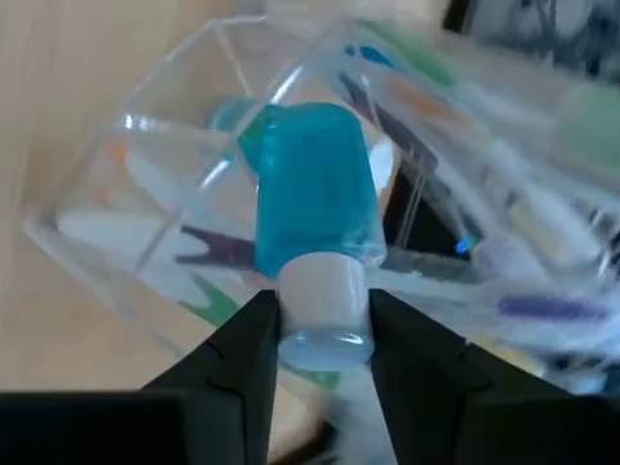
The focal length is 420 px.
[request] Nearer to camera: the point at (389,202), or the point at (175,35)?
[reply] the point at (175,35)
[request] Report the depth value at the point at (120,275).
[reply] 7.9 inches
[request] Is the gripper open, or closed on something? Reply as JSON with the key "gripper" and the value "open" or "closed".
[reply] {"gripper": "closed"}
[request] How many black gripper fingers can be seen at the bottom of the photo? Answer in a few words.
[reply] Two fingers
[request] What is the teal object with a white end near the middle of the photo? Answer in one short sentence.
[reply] It is a small bottle with a white cap.
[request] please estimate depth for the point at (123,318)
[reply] 8.3 inches
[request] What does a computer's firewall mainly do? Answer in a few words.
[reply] Filters network traffic
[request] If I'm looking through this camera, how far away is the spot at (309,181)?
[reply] 4.2 inches
